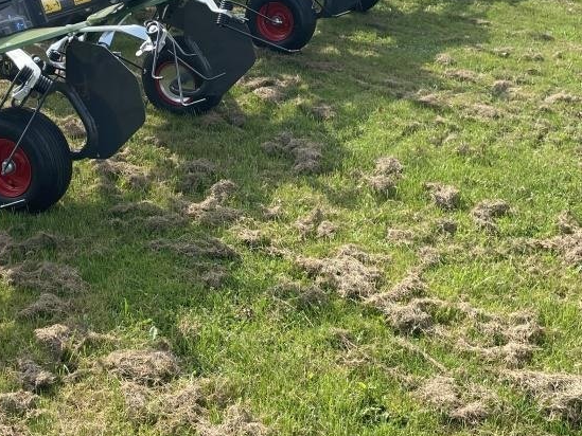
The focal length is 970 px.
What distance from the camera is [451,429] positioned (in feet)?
9.78

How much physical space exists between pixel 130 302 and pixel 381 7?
456cm

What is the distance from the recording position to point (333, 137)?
4.97m

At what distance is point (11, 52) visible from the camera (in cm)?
377

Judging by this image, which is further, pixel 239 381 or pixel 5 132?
pixel 5 132

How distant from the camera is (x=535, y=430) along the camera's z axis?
9.90 ft

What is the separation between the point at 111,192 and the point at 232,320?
1.14 m

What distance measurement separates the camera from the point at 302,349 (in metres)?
3.27

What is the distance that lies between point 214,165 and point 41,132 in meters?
0.98

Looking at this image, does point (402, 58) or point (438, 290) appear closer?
point (438, 290)

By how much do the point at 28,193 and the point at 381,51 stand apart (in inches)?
124

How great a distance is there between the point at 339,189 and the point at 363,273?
770mm

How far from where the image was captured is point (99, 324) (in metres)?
3.33

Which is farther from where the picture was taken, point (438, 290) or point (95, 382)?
point (438, 290)

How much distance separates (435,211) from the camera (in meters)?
4.30

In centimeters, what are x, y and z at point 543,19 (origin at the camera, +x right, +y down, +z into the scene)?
(187, -149, 738)

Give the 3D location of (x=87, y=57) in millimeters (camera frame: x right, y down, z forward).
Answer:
(-891, -704, 4142)

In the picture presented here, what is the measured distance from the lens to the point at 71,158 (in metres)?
3.97

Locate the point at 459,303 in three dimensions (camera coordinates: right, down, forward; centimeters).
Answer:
(60, 30, 361)

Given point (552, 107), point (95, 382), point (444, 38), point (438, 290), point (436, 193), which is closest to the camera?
point (95, 382)

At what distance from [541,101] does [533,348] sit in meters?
2.63

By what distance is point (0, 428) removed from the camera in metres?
2.81

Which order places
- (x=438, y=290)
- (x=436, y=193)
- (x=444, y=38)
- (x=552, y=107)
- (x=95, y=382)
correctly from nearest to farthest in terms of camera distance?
1. (x=95, y=382)
2. (x=438, y=290)
3. (x=436, y=193)
4. (x=552, y=107)
5. (x=444, y=38)
